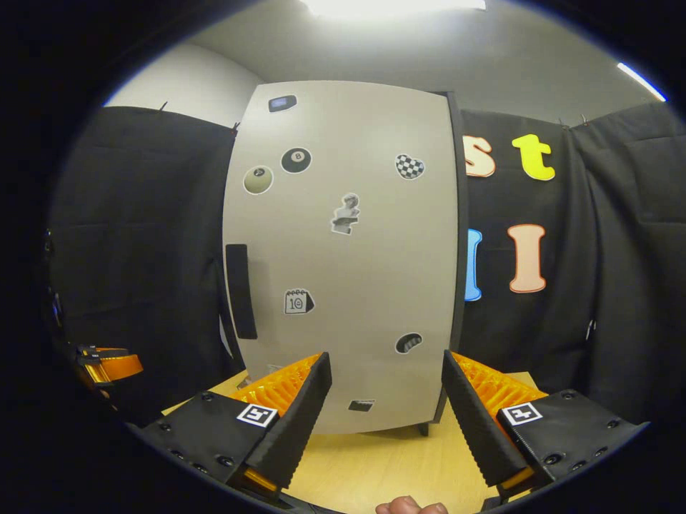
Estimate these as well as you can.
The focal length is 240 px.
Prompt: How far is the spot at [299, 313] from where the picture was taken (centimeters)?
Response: ~29.1 centimeters.

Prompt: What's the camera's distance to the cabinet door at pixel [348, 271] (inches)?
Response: ~11.5 inches.

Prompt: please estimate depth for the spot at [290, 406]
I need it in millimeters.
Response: ~83 millimeters.

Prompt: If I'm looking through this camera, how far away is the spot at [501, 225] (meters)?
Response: ~0.713 meters.

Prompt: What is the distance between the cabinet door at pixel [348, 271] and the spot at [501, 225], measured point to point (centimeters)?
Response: ~74.7 centimeters.

